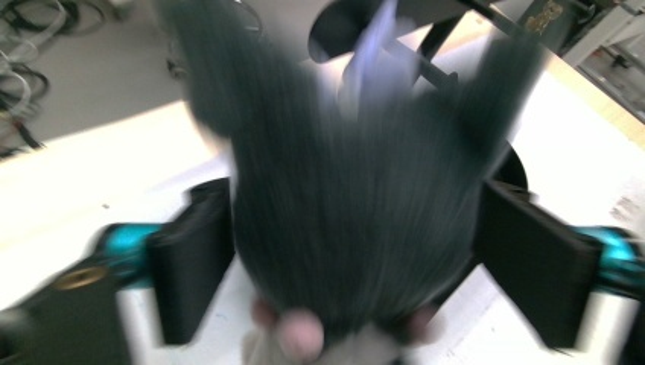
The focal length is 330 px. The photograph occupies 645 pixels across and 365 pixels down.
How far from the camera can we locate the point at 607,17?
1.471 meters

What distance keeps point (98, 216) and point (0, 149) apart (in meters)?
0.919

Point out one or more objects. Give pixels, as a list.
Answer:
- grey plush toy (350, 221)

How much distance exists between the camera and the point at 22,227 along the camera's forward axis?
226 mm

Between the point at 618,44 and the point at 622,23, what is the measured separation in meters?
0.542

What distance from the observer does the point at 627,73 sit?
75.98 inches

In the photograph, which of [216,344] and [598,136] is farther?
[598,136]

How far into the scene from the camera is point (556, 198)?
373 millimetres

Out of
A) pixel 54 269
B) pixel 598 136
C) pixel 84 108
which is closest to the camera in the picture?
pixel 54 269

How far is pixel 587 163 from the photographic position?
1.386ft

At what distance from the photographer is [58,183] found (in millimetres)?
252

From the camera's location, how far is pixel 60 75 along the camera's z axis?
1017 mm

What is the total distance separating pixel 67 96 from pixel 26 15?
0.375 meters

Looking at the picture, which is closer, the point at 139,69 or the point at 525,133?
the point at 525,133

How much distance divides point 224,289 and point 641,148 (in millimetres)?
586

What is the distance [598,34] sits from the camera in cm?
152.6

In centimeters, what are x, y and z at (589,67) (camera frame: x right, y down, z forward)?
(152.3, -65.7, 186.9)

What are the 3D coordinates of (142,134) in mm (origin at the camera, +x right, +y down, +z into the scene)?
(-161, -43, 293)
